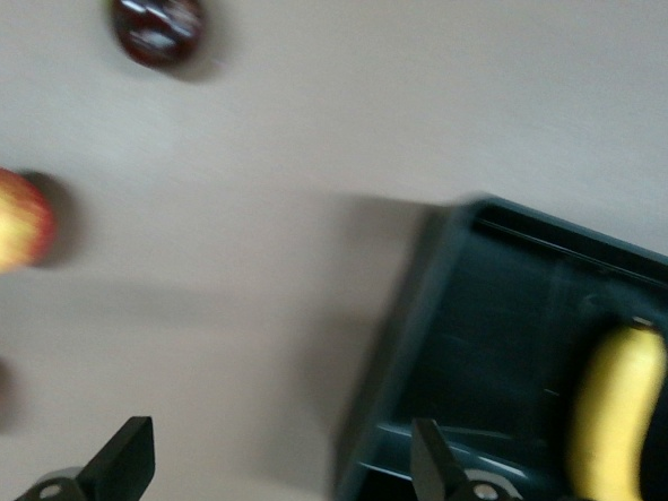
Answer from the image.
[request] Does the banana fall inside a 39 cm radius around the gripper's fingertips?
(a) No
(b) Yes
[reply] (b)
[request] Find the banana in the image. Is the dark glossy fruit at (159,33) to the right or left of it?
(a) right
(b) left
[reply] (b)
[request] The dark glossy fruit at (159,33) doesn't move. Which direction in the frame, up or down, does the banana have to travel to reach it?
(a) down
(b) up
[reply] (b)
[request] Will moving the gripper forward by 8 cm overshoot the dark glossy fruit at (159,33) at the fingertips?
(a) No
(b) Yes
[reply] (a)
